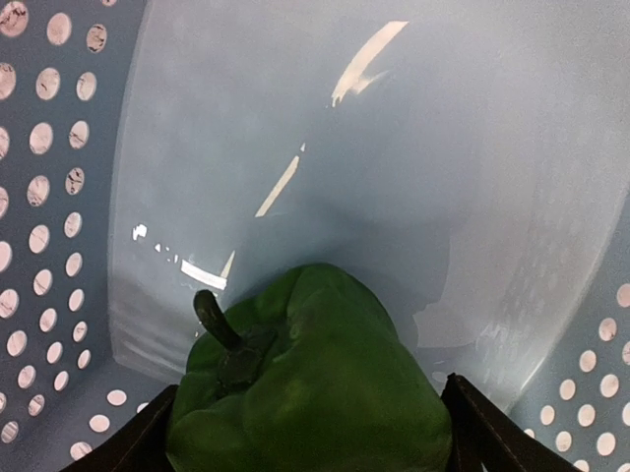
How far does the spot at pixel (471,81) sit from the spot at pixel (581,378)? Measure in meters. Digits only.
0.12
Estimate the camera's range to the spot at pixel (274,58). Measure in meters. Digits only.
0.09
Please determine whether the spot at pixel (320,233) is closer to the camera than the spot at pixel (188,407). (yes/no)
No
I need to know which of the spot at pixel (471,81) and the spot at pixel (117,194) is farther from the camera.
spot at pixel (117,194)
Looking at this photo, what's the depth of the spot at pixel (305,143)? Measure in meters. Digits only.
0.10
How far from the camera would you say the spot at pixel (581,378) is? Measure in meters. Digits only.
0.09
